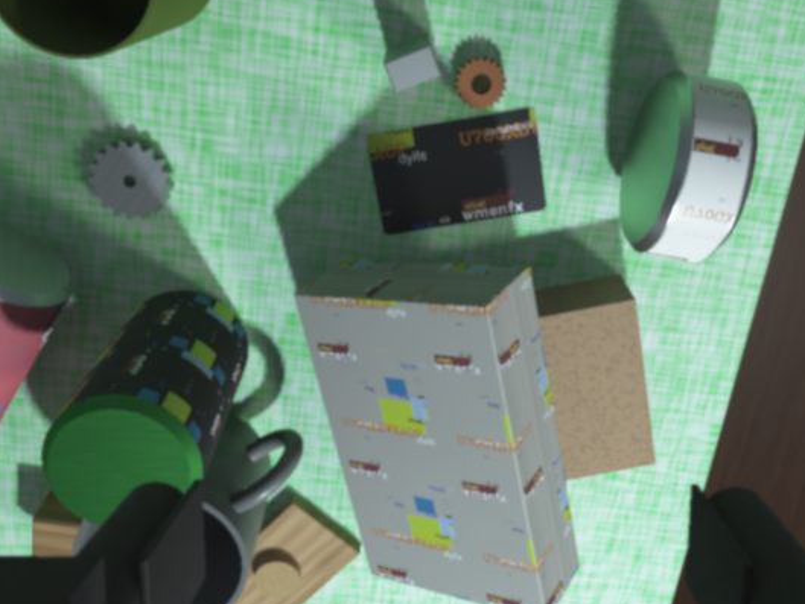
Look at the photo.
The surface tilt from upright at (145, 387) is 0 degrees.
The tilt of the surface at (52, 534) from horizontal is 0 degrees.
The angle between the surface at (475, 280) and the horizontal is 90 degrees.
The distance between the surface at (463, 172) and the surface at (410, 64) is 8.4cm.
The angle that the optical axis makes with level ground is 67 degrees.
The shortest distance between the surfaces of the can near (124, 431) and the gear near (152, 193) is 4.1cm.
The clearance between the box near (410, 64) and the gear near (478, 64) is 1.1cm.
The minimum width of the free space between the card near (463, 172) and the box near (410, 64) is 2.6cm.
